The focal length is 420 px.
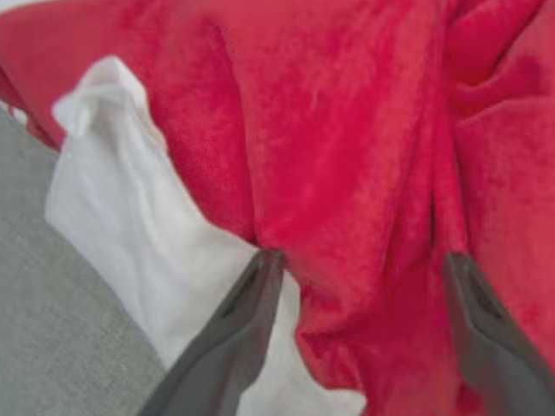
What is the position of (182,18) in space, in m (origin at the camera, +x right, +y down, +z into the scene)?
(-0.026, -0.053, 0.124)

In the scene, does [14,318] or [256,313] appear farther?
[14,318]

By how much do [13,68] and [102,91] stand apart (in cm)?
4.0

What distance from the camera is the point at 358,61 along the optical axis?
11.3 cm

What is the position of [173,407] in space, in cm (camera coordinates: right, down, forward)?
(-1.6, 3.1, 6.8)

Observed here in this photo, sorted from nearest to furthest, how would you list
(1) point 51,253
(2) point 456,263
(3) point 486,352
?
(3) point 486,352 → (2) point 456,263 → (1) point 51,253

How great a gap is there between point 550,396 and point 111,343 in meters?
0.144

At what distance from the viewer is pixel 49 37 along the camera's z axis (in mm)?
134

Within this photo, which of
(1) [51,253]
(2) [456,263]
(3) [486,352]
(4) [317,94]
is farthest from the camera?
(1) [51,253]

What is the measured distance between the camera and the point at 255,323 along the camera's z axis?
86 millimetres

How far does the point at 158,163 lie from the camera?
0.380 feet

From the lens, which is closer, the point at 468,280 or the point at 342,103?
the point at 468,280

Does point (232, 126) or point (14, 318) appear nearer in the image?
point (232, 126)

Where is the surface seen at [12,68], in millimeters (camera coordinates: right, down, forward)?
(-77, -41, 137)

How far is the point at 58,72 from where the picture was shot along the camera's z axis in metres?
0.132

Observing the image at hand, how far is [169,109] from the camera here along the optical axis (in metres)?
0.120

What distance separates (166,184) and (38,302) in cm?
9.7

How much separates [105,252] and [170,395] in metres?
0.059

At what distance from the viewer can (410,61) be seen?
0.358 feet

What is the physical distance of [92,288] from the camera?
0.554 feet

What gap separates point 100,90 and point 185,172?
2.9 centimetres

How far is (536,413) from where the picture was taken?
0.059 meters

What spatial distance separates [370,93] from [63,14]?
0.307 ft
